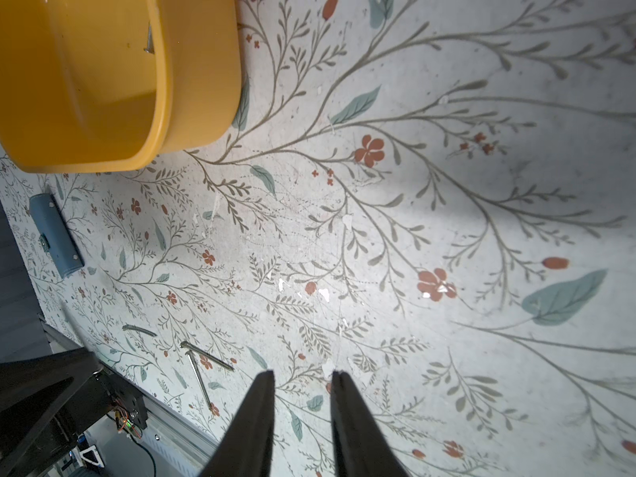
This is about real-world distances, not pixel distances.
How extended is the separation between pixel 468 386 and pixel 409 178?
0.116m

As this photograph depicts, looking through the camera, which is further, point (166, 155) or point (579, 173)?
point (166, 155)

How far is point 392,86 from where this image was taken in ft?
0.430

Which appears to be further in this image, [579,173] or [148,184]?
[148,184]

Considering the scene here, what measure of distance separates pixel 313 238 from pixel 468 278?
0.091 meters

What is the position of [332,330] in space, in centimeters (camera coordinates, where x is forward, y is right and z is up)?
(19.3, 0.9, -6.1)

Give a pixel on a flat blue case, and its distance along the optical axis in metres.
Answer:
[55, 235], 0.349 metres

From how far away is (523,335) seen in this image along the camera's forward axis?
13.7 centimetres

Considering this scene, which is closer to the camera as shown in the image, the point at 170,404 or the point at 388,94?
the point at 388,94

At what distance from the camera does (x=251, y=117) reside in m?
0.172

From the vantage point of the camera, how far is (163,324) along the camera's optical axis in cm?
30.7

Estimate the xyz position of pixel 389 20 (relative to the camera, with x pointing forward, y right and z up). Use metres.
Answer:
(0.123, 0.033, 0.094)

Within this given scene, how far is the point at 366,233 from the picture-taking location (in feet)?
0.524

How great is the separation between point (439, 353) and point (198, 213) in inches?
7.96

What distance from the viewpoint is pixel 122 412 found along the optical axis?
1.449ft

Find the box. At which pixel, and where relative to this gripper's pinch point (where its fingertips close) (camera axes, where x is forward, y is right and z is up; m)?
(79, 102), offset (0.152, -0.230, 0.173)

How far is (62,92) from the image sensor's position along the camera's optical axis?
241mm

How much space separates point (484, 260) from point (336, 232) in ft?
0.260

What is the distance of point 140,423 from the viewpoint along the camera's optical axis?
0.422m
